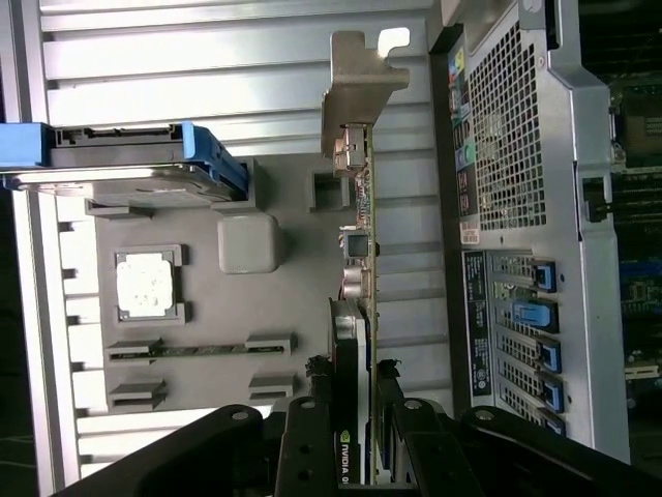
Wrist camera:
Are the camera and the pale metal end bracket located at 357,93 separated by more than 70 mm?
yes
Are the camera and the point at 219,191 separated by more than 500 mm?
no
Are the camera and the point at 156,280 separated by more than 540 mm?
no
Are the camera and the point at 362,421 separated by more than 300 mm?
no
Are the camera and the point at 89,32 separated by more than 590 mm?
no
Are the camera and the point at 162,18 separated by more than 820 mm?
no
